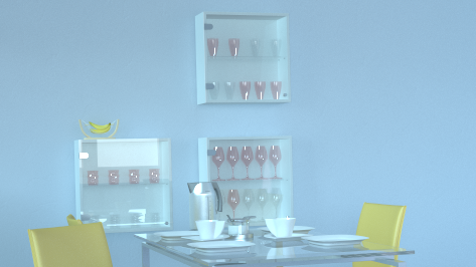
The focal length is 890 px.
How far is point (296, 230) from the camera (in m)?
3.799
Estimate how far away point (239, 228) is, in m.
3.621
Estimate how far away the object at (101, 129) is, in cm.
432.7
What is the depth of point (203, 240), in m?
3.483
